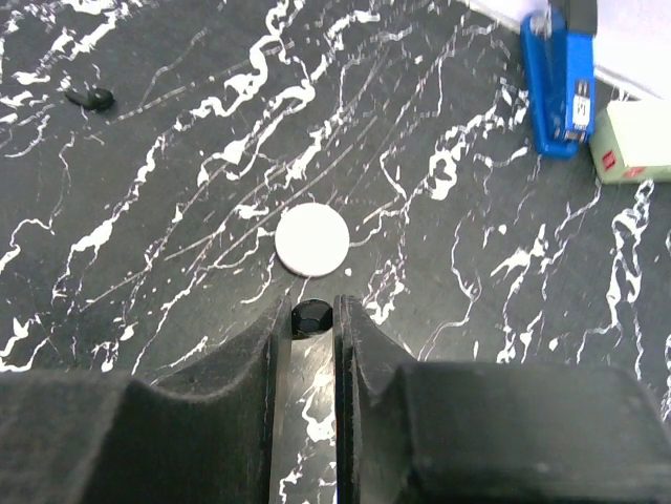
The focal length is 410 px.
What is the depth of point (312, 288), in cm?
28.1
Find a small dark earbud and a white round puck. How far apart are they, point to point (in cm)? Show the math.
Small dark earbud: pixel (99, 99), depth ≈ 29.1 cm
White round puck: pixel (312, 233), depth ≈ 27.1 cm
Offset across the image ≈ 18.2 cm
Depth offset = 29.1 − 27.1 = 2.0 cm
Distance = √(offset across the image² + depth offset²) = √(18.2² + 2.0²) = 18.3 cm
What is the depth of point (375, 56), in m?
0.349
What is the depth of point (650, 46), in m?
0.377
